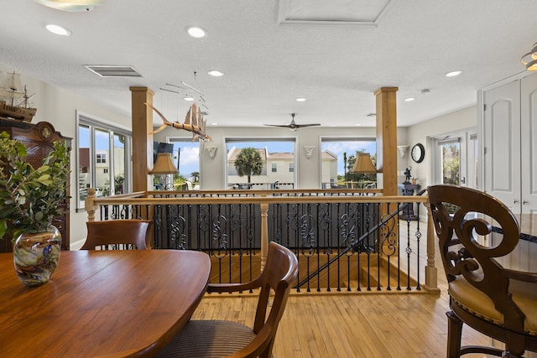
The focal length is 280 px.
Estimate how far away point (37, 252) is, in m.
0.98
